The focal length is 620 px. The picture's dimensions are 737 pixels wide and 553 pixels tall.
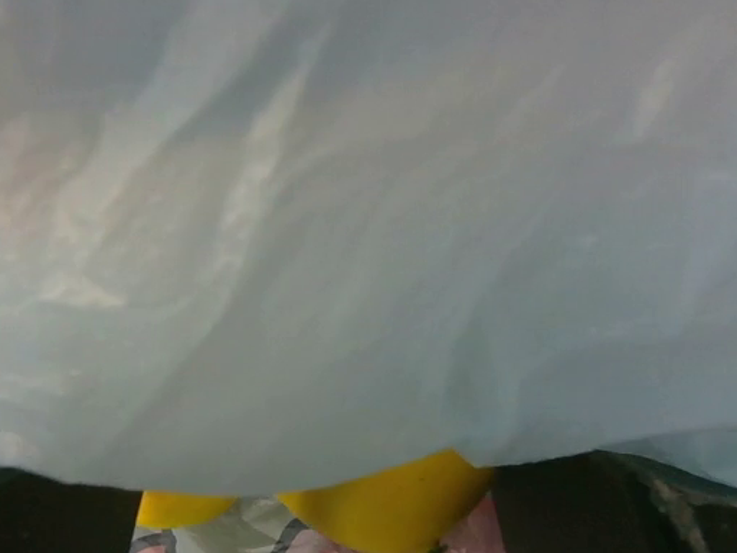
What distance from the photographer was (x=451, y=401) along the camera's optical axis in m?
0.071

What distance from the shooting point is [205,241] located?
0.061 meters

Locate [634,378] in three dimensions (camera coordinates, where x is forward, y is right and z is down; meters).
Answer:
(0.070, 0.029, 0.011)

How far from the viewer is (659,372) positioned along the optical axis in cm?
6.9

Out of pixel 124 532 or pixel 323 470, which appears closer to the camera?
pixel 323 470

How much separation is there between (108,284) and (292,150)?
0.023 m

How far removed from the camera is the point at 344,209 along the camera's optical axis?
2.46 inches

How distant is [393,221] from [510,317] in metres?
0.016

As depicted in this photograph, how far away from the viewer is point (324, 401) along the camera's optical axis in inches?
2.70

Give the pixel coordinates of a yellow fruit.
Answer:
(390,504)

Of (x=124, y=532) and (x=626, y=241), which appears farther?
(x=124, y=532)

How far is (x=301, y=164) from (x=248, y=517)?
13.4cm

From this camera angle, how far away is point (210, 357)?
0.065 metres

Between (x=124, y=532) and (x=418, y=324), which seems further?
(x=124, y=532)

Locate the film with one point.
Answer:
(318, 208)

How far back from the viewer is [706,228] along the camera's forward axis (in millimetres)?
62

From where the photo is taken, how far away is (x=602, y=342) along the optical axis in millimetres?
67

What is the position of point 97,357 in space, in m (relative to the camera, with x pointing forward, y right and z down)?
(0.064, -0.029, 0.009)

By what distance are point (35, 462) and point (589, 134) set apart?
0.070m
